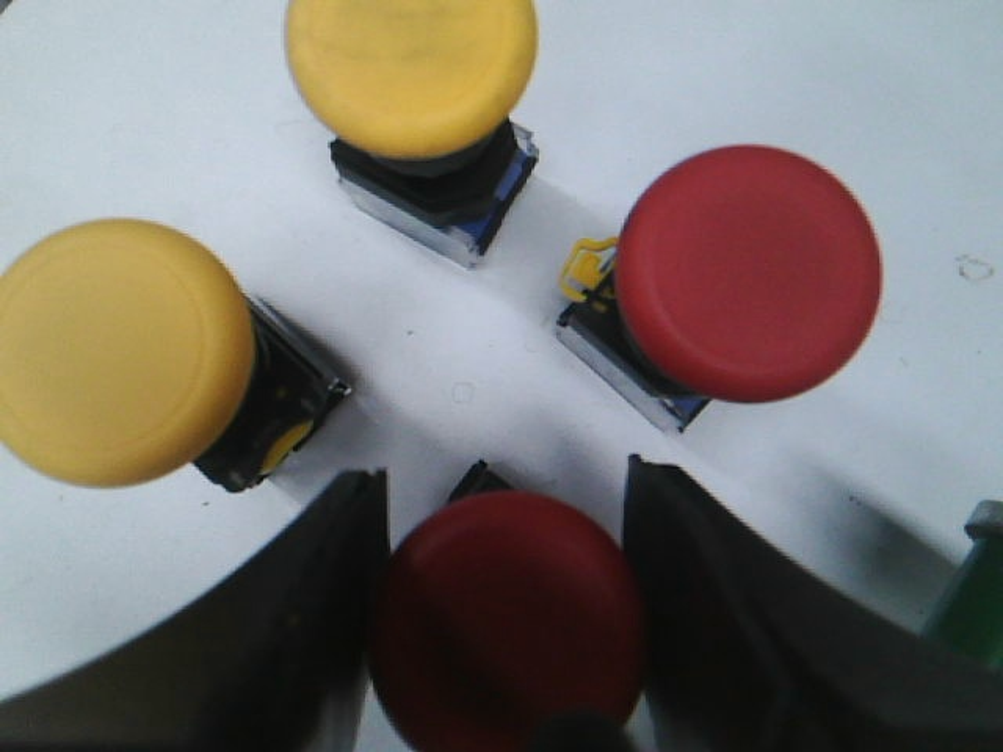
> Let's figure out how wide the red button at pixel [749, 262] is. Answer in millimetres.
roughly 38mm
> Guess how far the yellow button at pixel [127, 329] is from the lens. Answer in millimetres.
108mm from the camera.
